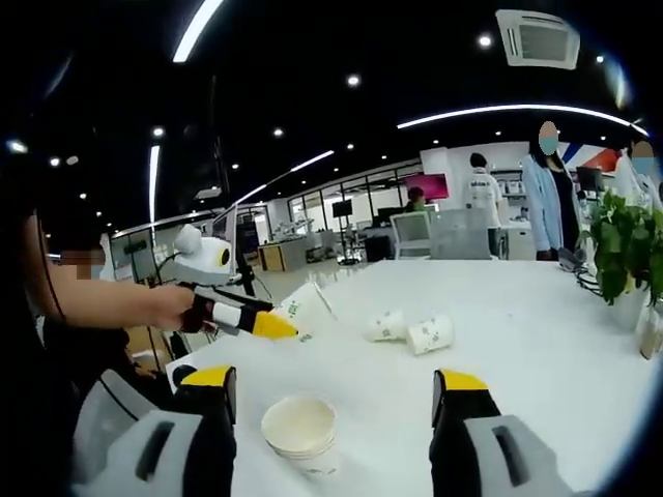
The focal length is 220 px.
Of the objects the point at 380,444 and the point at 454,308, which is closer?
the point at 380,444

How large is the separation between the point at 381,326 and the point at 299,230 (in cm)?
532.4

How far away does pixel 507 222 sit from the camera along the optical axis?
7.107ft

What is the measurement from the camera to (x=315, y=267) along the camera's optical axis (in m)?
5.128

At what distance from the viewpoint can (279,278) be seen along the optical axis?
15.527 feet

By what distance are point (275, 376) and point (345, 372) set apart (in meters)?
0.142

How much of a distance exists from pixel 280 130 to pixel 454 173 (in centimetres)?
382.5

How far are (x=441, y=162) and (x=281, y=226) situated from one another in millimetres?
4275

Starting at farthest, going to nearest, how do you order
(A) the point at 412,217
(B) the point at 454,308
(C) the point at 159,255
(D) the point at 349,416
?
1. (C) the point at 159,255
2. (A) the point at 412,217
3. (B) the point at 454,308
4. (D) the point at 349,416

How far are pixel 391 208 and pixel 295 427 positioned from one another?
5.039m

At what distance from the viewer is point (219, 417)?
6.1 cm

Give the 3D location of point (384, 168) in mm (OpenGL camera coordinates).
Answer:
(1384, 2687, -5323)

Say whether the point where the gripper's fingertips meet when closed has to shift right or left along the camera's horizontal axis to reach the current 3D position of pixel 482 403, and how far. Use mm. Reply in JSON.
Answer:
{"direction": "right", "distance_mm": 48}

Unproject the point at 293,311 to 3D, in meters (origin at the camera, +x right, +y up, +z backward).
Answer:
(-0.047, -0.051, -0.253)

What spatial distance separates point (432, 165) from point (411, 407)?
5.318 meters

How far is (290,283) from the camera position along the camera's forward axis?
4.114 meters

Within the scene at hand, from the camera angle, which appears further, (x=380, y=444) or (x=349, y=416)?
(x=349, y=416)

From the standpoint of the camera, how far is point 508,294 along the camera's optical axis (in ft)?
1.667

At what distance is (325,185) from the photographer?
5660 mm

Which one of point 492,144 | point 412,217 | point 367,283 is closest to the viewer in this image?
point 367,283

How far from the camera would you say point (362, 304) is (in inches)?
27.14

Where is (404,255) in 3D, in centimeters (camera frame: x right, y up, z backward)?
(78.6, 14.2, -232.5)

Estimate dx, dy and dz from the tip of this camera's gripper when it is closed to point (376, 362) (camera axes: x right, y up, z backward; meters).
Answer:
(0.073, -0.129, -0.263)

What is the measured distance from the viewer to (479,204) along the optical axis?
185.4 centimetres

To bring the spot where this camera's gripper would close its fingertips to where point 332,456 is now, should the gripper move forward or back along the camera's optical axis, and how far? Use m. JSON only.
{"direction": "forward", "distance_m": 0.027}

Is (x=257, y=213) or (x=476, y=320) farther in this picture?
(x=257, y=213)

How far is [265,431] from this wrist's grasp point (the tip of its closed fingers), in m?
0.124
